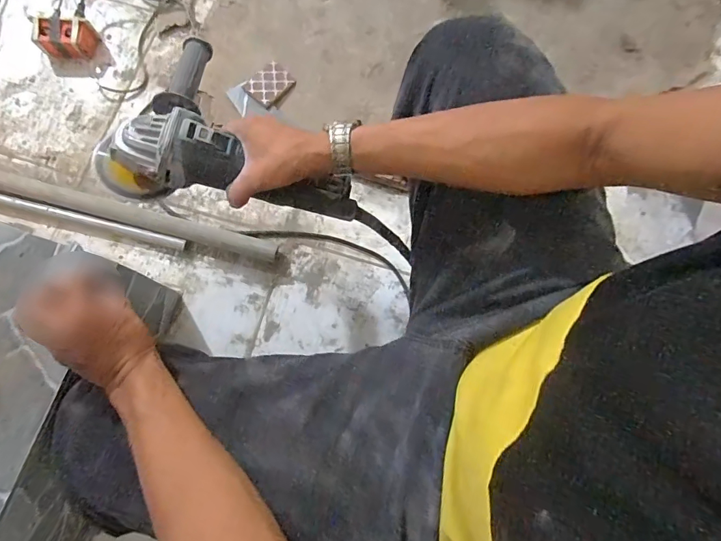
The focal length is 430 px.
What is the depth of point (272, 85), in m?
0.838
